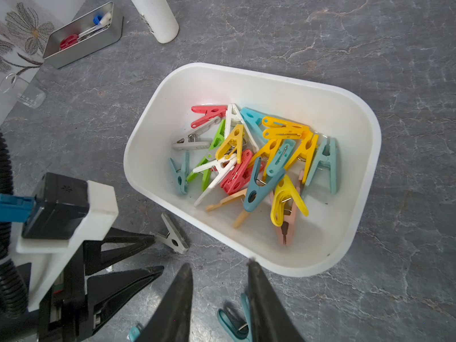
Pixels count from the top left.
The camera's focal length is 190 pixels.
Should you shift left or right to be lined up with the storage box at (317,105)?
right

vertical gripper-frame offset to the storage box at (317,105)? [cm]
up: 5.1 cm

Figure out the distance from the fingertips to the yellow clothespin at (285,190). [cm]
13.2 cm

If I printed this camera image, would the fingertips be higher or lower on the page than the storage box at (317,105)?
lower

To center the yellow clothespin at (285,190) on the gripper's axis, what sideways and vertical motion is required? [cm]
right: 7.1 cm, down: 2.4 cm

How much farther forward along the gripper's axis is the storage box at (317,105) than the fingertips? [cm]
14.3 cm

